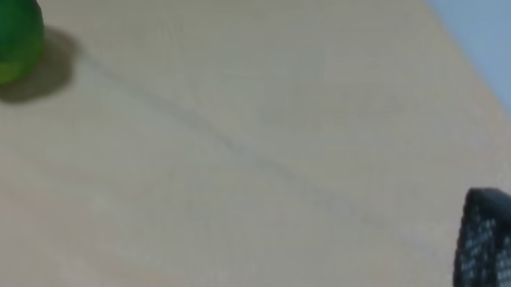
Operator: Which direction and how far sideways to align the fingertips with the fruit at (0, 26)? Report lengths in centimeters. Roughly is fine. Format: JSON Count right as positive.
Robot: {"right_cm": -12}
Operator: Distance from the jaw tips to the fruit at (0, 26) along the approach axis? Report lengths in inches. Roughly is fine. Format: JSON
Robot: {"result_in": 14}
